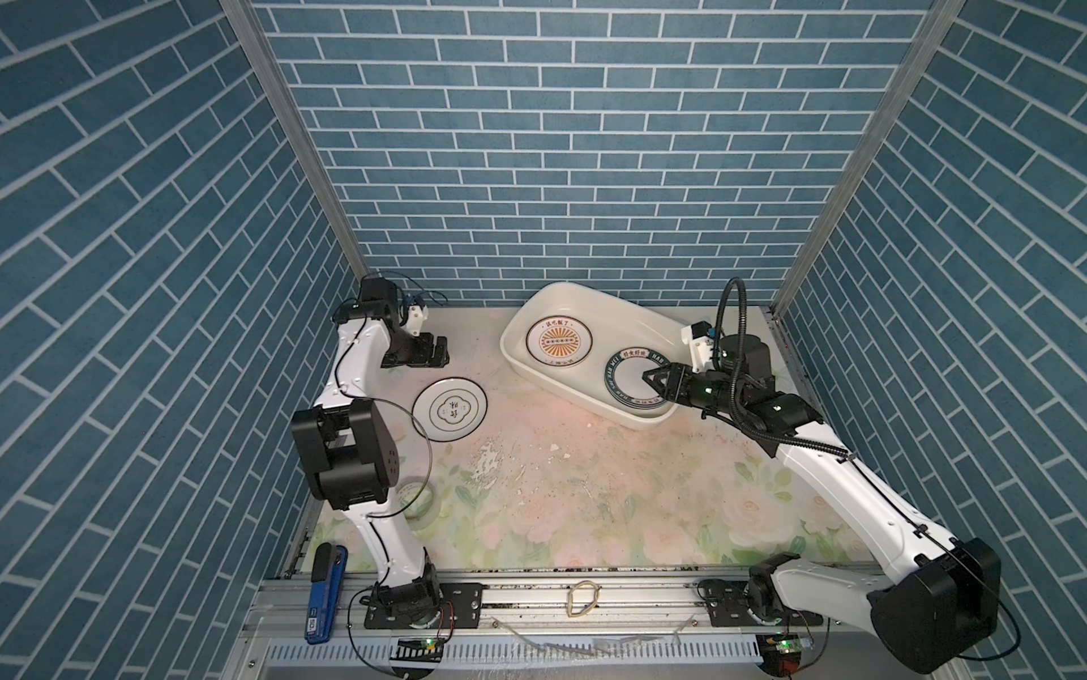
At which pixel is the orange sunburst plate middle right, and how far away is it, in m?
(555, 341), 1.137 m
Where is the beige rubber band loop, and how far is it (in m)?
(570, 612), 0.738 m
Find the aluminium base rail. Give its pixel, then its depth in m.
(275, 610), 0.758 m
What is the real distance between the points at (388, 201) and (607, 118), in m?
0.546
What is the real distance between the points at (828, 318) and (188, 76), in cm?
134.4
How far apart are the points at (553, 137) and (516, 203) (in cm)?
18.4
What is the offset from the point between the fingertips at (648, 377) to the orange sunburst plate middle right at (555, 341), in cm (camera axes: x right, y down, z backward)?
-18.2, -7.1, -35.3
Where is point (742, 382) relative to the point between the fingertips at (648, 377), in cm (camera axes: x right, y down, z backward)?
9.2, -0.7, 19.8
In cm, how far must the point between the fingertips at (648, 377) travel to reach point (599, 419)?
25.5
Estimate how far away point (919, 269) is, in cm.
78.6
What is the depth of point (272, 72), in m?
0.773
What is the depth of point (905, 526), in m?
0.433
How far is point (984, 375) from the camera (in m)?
0.659
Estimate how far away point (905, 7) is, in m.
0.728
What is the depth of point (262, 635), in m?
0.727
